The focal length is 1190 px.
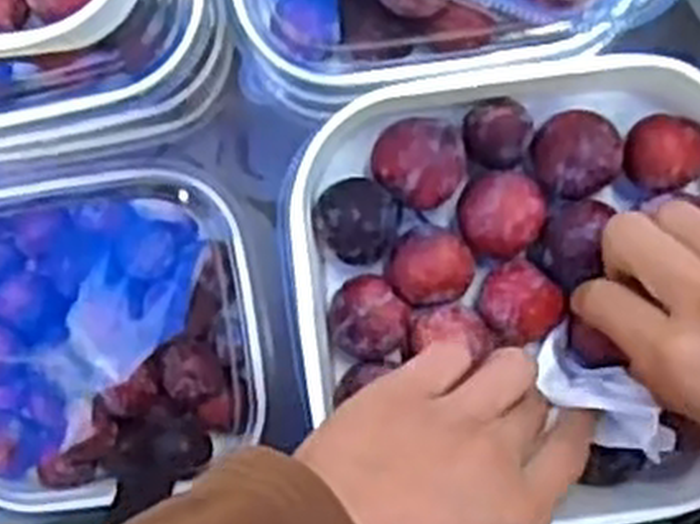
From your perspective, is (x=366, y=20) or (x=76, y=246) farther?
(x=76, y=246)

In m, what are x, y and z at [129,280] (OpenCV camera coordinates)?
(-0.112, 0.010, 0.602)

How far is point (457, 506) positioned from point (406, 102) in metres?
0.165

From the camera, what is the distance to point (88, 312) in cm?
60.8

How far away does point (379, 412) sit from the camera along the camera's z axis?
1.244 ft

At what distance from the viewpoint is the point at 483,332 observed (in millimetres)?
454

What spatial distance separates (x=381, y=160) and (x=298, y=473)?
14.4 cm

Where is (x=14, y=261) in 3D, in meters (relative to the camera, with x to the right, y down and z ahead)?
(-0.176, 0.000, 0.619)

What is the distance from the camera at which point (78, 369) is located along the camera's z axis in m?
0.607

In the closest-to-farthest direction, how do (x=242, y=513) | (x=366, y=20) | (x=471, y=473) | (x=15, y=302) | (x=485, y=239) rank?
(x=242, y=513) < (x=471, y=473) < (x=485, y=239) < (x=366, y=20) < (x=15, y=302)

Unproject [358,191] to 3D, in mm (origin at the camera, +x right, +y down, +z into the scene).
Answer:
(3, -26, 452)

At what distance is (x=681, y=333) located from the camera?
37.4cm

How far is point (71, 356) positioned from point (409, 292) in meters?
0.231

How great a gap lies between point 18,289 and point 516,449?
30.3 cm

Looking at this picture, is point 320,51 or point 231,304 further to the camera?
point 231,304

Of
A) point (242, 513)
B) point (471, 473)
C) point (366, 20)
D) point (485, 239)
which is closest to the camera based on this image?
point (242, 513)

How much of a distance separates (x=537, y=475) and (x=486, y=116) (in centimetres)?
13.7

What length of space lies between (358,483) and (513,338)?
0.127 meters

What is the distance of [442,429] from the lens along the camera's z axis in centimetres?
38.0

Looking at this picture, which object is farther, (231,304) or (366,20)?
(231,304)

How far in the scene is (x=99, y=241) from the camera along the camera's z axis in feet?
2.015

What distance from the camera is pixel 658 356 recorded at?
37.7cm

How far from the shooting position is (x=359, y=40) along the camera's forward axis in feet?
1.650
